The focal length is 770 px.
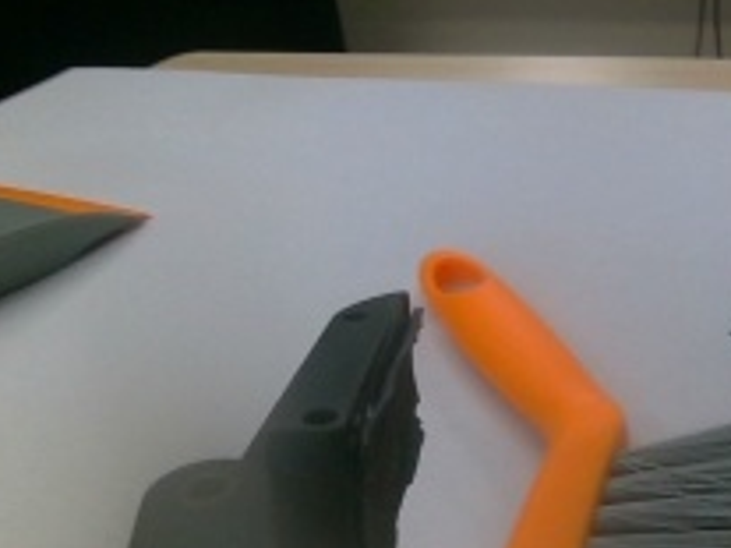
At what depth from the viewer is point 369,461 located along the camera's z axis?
0.076 m

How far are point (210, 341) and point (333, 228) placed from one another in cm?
7.5

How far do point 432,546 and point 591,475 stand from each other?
40 mm

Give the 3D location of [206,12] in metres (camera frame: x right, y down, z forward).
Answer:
(-0.238, -0.406, 1.274)

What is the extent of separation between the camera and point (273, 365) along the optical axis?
25.3cm

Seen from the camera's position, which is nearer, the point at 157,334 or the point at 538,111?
the point at 157,334

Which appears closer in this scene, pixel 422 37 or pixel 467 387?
pixel 467 387

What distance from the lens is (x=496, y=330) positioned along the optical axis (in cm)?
22.2

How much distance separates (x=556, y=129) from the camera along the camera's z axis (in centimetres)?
35.5

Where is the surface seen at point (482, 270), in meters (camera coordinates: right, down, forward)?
(0.039, -0.001, 0.254)

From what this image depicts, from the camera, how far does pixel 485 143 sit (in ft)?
1.174

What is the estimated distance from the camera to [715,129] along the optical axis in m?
0.316

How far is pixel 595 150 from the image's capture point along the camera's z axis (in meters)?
0.327

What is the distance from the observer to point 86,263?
1.153ft

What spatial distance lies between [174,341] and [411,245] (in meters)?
0.090

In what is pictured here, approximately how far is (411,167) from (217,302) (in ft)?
0.366

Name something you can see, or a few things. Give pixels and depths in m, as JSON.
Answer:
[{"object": "orange hand brush", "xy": [542, 411], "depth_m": 0.195}]

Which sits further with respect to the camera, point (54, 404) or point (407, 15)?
point (407, 15)
